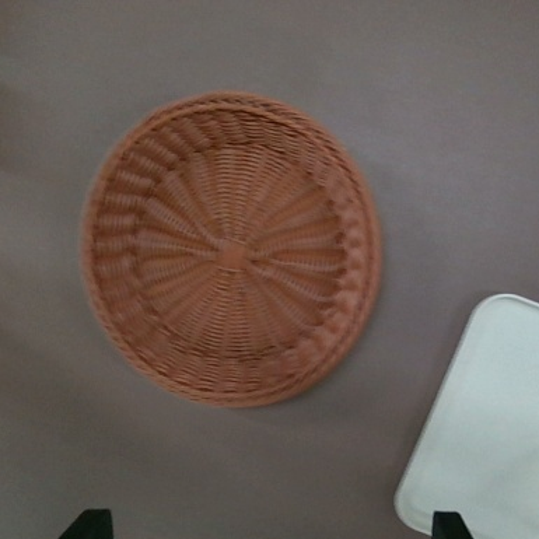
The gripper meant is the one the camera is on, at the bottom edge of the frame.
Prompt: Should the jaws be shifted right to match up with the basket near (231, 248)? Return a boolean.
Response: False

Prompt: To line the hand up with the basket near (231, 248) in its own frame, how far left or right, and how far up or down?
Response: Left 72mm, up 82mm.

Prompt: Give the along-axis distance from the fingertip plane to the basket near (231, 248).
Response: Approx. 405mm.

